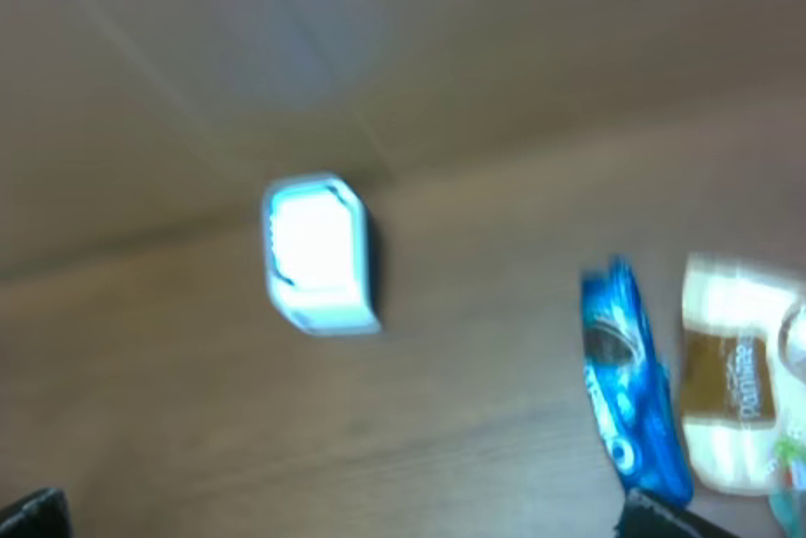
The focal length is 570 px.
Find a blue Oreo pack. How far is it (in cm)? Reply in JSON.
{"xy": [627, 375], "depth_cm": 42.4}
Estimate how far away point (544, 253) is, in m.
0.51
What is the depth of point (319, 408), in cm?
55.0
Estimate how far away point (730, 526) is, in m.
0.39
